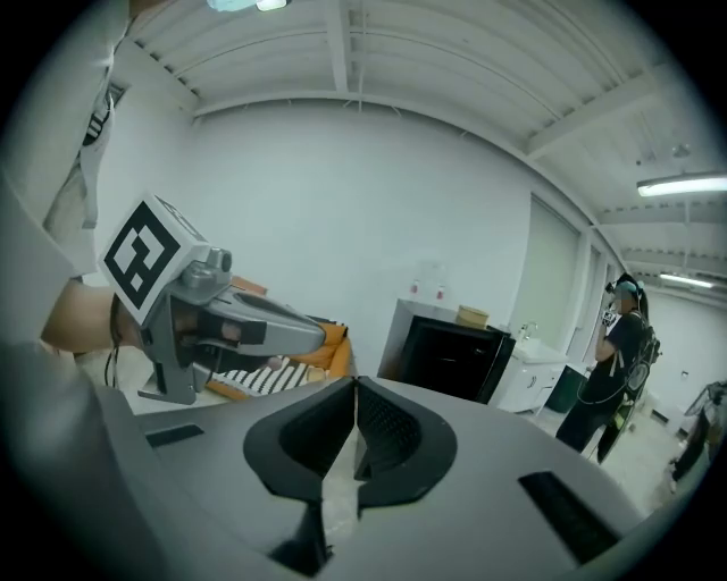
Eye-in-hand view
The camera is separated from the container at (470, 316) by 656 millimetres.
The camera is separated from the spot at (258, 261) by 1396 millimetres.
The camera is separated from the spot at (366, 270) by 1420 millimetres.
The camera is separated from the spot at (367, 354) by 1532 millimetres.
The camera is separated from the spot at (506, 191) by 1309 millimetres.
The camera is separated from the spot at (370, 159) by 1277 millimetres.
